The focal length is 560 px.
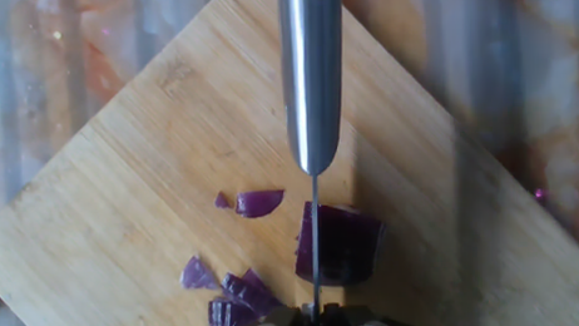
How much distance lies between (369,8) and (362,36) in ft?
0.09

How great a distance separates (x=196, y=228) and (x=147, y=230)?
0.03m

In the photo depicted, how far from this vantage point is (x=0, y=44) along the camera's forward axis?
0.33 metres

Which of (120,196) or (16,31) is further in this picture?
(16,31)

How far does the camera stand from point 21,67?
1.077 ft

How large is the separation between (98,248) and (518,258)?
0.714ft

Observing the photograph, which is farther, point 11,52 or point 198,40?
point 11,52

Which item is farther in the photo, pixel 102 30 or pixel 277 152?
pixel 102 30

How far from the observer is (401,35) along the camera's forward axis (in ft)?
1.00

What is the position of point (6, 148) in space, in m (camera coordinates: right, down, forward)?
(-0.157, -0.008, 0.329)

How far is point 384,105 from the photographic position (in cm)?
29.1

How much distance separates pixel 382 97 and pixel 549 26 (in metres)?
0.10

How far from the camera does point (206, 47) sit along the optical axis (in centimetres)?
30.0

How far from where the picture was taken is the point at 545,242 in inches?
11.13

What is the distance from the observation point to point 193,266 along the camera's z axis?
0.30 metres

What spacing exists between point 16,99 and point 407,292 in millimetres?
239

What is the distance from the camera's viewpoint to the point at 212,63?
30.0 centimetres

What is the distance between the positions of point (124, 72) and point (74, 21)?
40mm

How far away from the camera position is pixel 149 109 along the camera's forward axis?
0.994 feet

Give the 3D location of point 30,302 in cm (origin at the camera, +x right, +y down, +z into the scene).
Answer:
(-13.5, 7.3, 30.9)

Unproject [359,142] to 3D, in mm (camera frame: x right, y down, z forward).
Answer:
(36, -11, 292)
